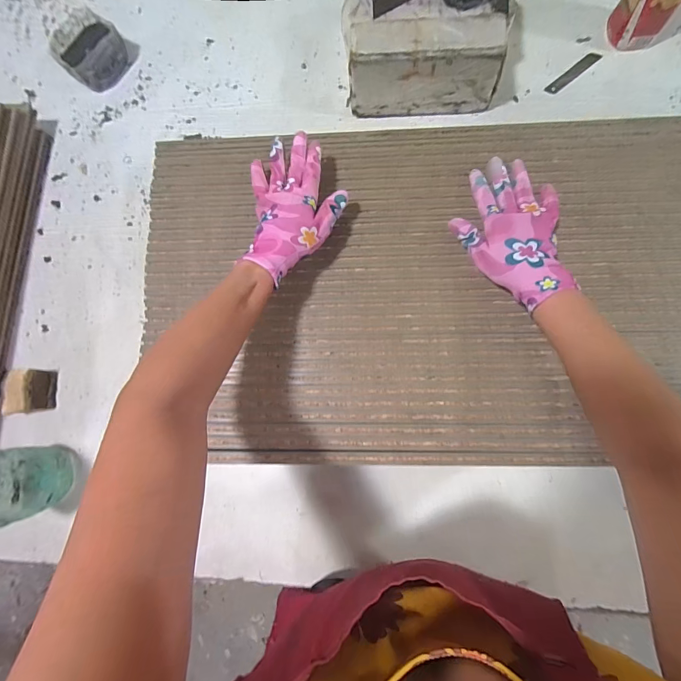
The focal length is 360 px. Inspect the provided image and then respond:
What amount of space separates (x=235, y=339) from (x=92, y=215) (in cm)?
42.6

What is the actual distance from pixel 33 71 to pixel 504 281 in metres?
0.857

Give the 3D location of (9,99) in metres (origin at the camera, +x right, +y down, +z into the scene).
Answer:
(-0.561, -0.410, 0.618)

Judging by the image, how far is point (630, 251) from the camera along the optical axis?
43.1 cm

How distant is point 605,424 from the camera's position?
32.7 centimetres

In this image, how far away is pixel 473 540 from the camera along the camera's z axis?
1.509ft

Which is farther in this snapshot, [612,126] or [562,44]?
[562,44]

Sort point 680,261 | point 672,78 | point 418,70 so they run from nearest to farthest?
point 680,261 < point 418,70 < point 672,78

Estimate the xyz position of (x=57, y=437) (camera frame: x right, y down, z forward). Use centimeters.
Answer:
(-43.0, 14.8, 55.0)

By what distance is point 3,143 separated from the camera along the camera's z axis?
1.777 ft

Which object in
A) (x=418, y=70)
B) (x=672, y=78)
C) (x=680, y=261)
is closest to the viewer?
(x=680, y=261)

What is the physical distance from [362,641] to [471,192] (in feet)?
1.539

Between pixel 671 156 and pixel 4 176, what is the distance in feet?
3.043

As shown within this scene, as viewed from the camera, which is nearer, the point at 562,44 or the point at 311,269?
the point at 311,269

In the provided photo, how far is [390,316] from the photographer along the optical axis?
44.8 cm

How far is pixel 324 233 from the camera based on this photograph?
416mm

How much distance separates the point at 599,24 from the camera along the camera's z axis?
55.3 cm

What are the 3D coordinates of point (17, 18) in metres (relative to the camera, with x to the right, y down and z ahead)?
(-0.577, -0.577, 0.653)

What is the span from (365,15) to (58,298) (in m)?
0.609

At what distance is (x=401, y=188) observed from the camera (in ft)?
1.539

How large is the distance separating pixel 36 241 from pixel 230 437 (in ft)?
1.543

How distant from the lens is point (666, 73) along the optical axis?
53.5 centimetres

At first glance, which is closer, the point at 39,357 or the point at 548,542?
the point at 548,542
